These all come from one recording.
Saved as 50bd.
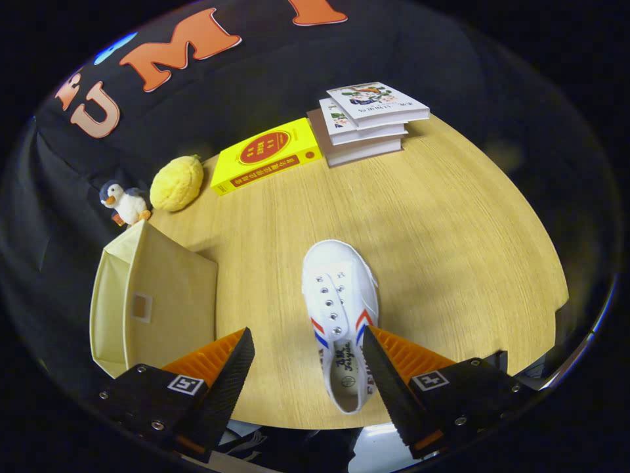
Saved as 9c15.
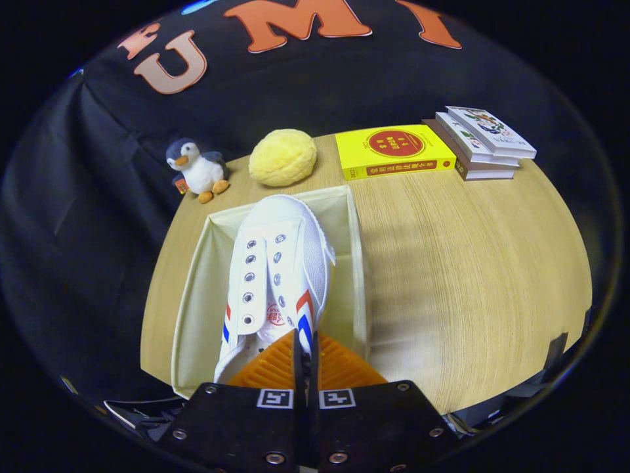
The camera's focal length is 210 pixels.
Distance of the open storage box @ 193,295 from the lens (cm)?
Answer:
~21.6 centimetres
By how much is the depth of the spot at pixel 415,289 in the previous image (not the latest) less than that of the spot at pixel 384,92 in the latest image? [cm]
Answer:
28.0 centimetres
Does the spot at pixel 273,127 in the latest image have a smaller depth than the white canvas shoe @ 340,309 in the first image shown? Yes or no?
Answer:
no
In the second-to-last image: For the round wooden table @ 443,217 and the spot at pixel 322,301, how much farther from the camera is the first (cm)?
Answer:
~6.2 centimetres
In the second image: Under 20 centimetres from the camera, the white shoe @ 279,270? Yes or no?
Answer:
yes
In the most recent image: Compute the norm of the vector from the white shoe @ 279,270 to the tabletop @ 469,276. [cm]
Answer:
~29.6 centimetres
